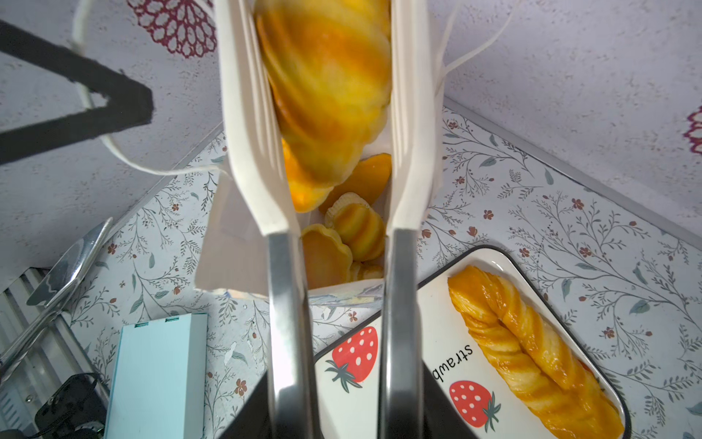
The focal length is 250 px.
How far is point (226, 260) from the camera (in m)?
0.139
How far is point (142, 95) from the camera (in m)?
0.117
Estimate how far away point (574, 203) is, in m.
0.407
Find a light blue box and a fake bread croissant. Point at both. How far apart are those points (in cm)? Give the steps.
Light blue box: at (157, 395), depth ≈ 31.8 cm
Fake bread croissant: at (535, 361), depth ≈ 31.5 cm
Difference across the image ≈ 49.0 cm
Depth difference = 31.8 − 31.5 = 0.3 cm
Straight-line distance = √(difference across the image² + depth difference²) = √(49.0² + 0.3²) = 49.0 cm
